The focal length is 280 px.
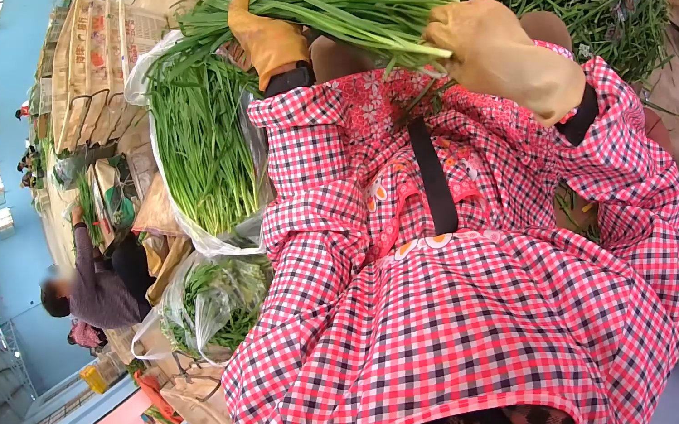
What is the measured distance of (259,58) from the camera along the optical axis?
0.846 feet

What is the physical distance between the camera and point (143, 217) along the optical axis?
107.9 cm

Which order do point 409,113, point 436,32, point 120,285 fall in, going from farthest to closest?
1. point 120,285
2. point 409,113
3. point 436,32

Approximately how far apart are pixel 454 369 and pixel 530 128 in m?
0.348

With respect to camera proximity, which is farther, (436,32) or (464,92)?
(464,92)

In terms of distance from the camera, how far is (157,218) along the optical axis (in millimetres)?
971

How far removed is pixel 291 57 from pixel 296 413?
1.039 feet

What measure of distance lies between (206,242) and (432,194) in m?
0.548

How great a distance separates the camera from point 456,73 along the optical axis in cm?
21.2

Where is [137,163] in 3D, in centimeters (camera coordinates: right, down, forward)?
(-105.7, -24.3, 116.1)

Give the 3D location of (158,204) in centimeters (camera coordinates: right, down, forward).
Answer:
(-74.4, -2.5, 96.8)

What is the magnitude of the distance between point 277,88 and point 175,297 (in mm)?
801

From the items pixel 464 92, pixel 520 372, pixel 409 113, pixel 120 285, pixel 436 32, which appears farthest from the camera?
pixel 120 285

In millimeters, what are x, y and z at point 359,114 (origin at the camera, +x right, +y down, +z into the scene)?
(29, -145, 398)

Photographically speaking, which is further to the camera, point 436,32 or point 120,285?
point 120,285

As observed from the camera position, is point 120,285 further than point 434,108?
Yes

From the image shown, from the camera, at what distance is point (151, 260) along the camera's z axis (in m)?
1.057

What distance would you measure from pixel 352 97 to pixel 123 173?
134.2cm

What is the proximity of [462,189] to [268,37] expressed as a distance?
28.1 centimetres

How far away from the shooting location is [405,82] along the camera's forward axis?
1.496 ft

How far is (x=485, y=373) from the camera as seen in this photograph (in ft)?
0.374

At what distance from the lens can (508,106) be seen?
315mm

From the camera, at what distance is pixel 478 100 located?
0.355 meters
